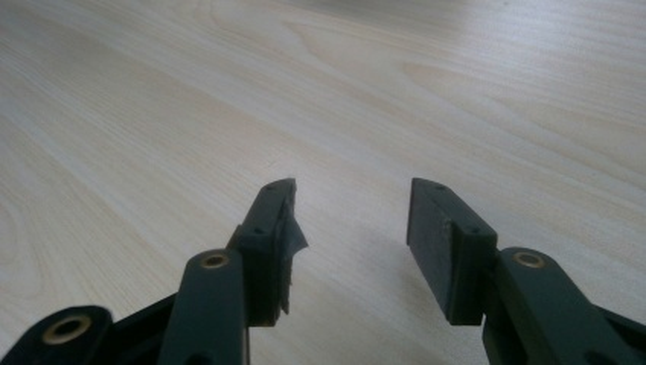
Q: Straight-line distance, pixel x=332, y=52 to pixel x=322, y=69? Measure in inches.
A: 0.5 inches.
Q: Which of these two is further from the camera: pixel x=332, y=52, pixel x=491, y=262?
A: Pixel x=332, y=52.
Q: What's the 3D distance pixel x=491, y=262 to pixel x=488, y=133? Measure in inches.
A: 3.6 inches.
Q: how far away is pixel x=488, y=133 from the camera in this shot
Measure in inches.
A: 5.7 inches.
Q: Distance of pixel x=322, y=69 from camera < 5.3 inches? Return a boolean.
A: False
